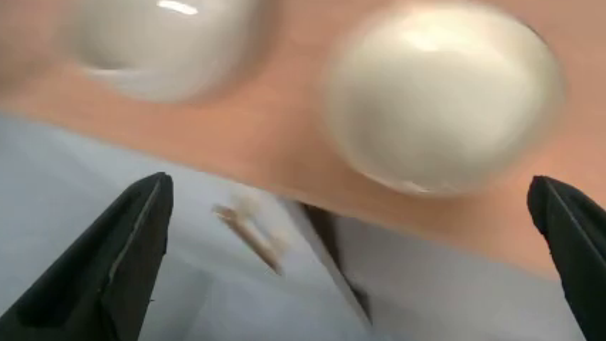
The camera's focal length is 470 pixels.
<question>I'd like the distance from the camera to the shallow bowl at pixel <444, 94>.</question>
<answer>Maybe 31.0 centimeters.</answer>
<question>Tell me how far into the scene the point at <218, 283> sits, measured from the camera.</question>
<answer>That's 112.5 centimeters.</answer>
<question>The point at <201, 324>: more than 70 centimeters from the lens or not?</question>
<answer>Yes.</answer>
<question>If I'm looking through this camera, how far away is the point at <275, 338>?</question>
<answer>Depth: 103.3 centimeters.</answer>
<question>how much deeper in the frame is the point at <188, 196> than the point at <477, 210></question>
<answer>Just about 25.2 centimeters.</answer>
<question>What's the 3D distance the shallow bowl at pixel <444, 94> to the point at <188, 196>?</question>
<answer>Close to 31.0 centimeters.</answer>
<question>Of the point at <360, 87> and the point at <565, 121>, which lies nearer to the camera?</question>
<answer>The point at <565, 121> is nearer.</answer>
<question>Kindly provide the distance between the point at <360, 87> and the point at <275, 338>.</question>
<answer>Looks like 84.1 centimeters.</answer>
